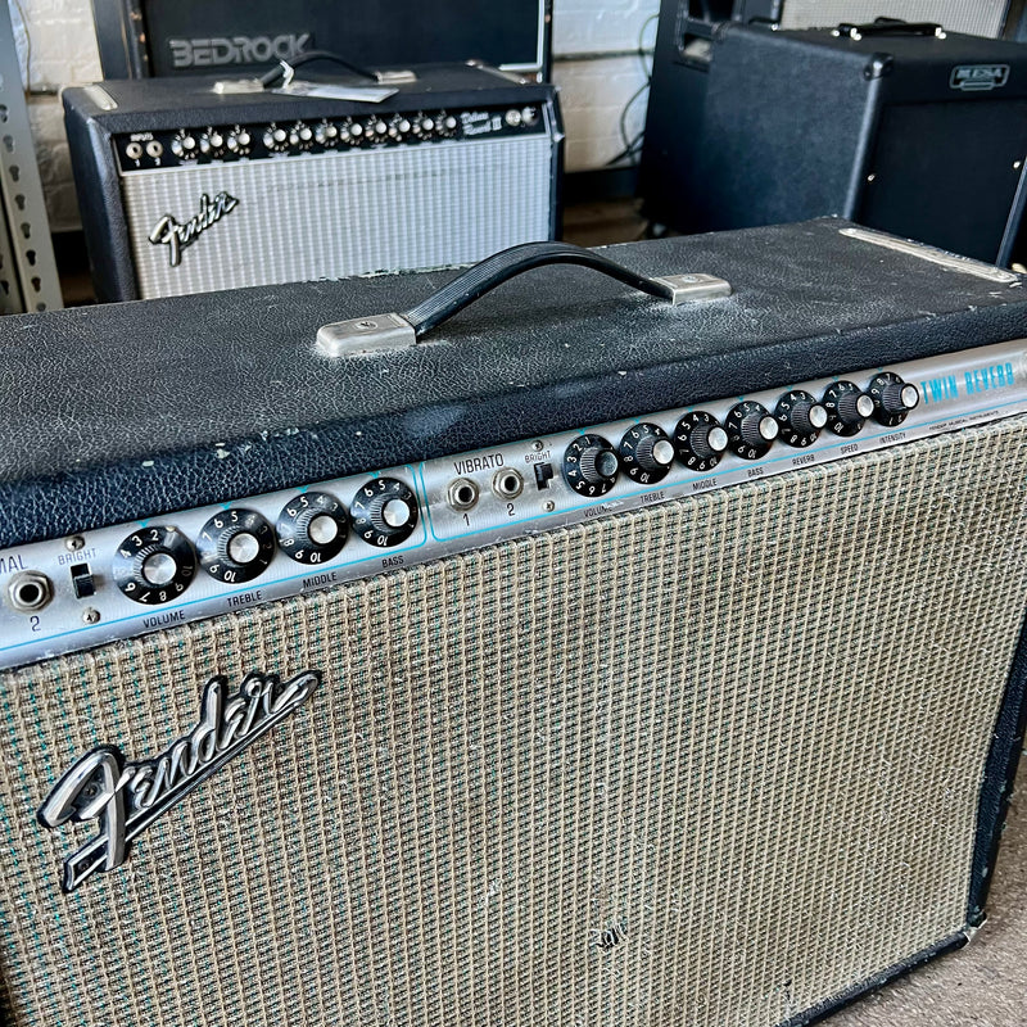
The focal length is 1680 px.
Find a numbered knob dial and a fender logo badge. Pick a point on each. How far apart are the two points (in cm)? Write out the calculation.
Numbered knob dial: pixel (154, 565), depth ≈ 73.2 cm
Fender logo badge: pixel (166, 770), depth ≈ 74.8 cm
Offset in the image plane ≈ 9.2 cm
Depth offset = 74.8 − 73.2 = 1.6 cm
Total distance = √(offset in the image plane² + depth offset²) = √(9.2² + 1.6²) = 9.3 cm
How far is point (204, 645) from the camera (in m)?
0.74
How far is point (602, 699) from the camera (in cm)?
83.6
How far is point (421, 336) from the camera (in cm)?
83.8
